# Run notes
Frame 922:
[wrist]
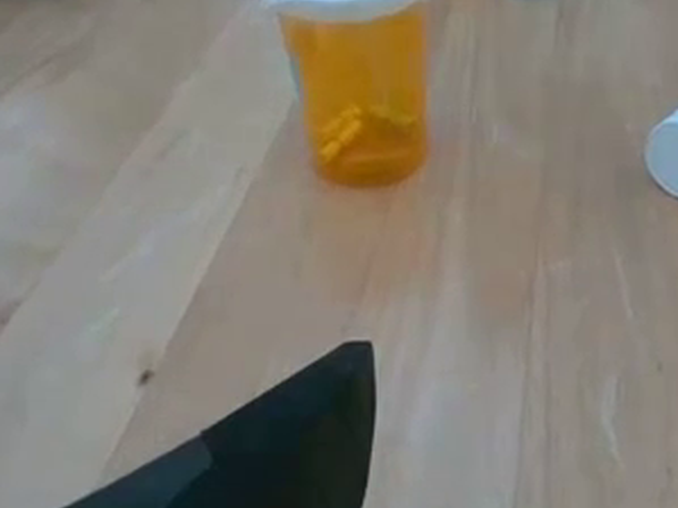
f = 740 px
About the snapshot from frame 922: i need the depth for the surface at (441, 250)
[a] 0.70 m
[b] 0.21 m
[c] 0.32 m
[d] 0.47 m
b
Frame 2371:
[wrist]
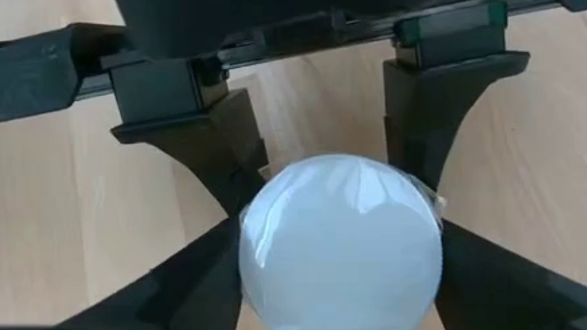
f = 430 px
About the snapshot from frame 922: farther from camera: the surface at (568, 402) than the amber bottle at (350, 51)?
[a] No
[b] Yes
a
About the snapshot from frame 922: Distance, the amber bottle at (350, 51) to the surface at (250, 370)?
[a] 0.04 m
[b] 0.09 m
b
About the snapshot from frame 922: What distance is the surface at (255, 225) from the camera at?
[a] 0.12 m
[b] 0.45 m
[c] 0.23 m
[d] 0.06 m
c
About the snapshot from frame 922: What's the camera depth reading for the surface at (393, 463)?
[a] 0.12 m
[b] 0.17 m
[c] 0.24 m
b
